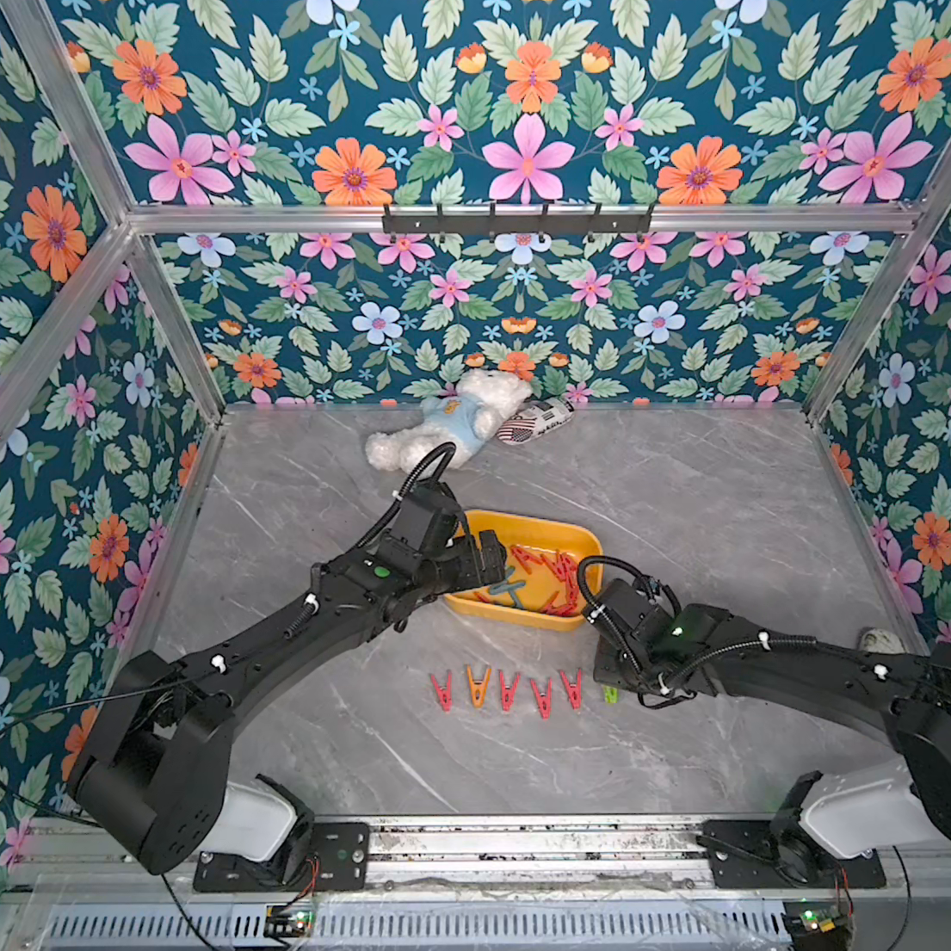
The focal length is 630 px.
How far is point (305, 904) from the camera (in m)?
0.73
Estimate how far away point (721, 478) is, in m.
1.12
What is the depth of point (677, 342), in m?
1.16
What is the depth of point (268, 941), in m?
0.71
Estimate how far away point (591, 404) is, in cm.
126.1
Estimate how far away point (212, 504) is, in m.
1.09
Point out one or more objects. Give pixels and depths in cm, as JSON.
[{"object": "orange clothespin", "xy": [478, 687], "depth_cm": 87.4}, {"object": "aluminium front rail", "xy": [406, 859], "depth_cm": 76.4}, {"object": "black hook rail", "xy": [492, 224], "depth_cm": 93.9}, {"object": "small printed pouch", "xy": [533, 420], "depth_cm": 116.2}]
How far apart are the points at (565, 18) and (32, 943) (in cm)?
123.0
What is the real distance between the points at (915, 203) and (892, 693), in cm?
79.8
